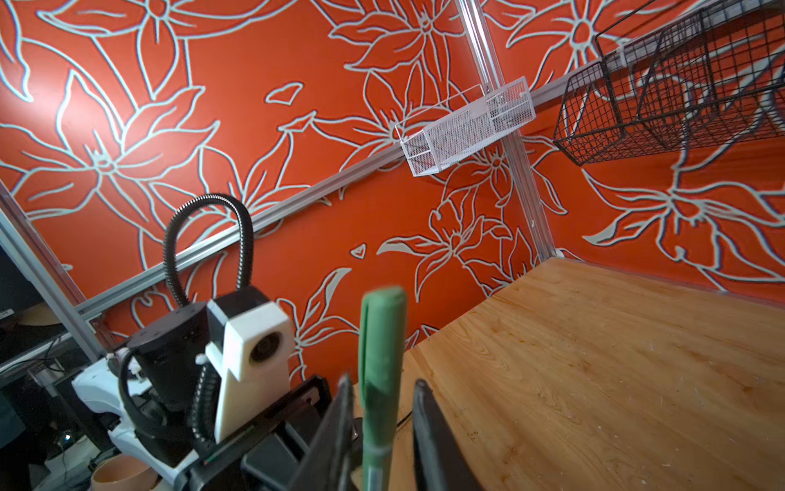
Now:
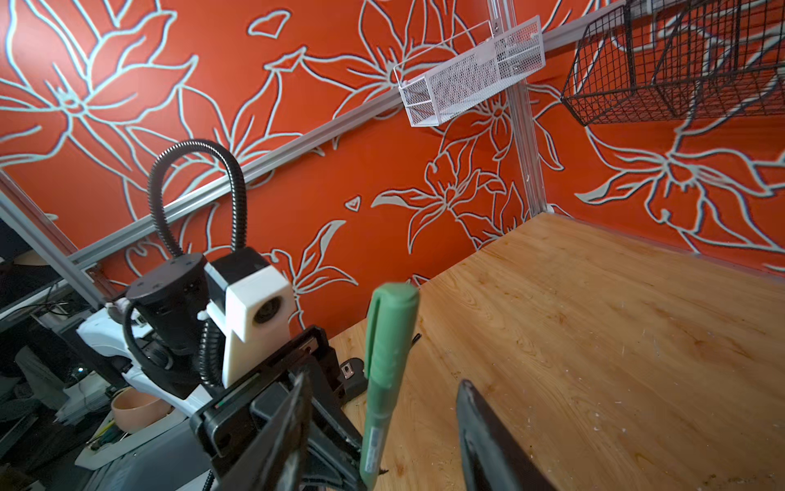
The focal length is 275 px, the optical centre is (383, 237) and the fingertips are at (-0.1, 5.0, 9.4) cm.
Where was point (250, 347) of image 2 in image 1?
[245, 389]
